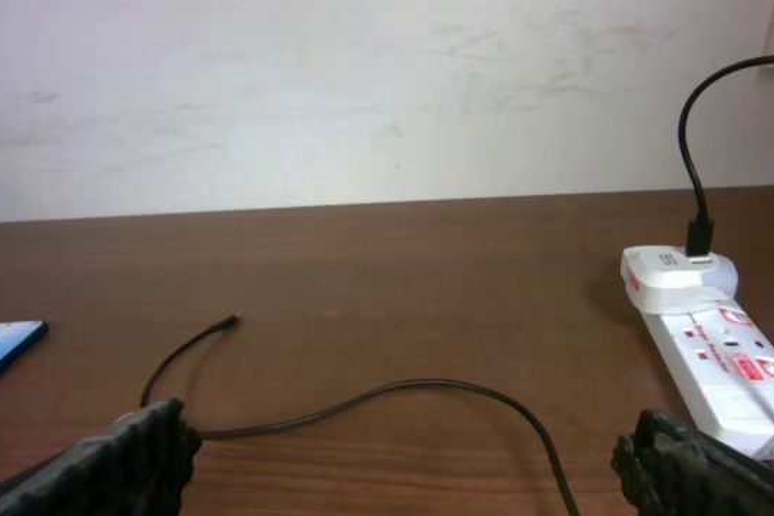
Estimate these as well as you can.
Trimming the image from the top edge downward, which of the charger @ (417, 383) or the black plug @ (700, 232) stays visible longer?
the charger
Splitting the picture with one vertical line so the charger @ (417, 383) and the black plug @ (700, 232) land on different sides, which side gets the black plug @ (700, 232): left or right?
right
When the gripper slides sideways to push the black plug @ (700, 232), which side of the gripper trails, left or right, from the camera's view?
left
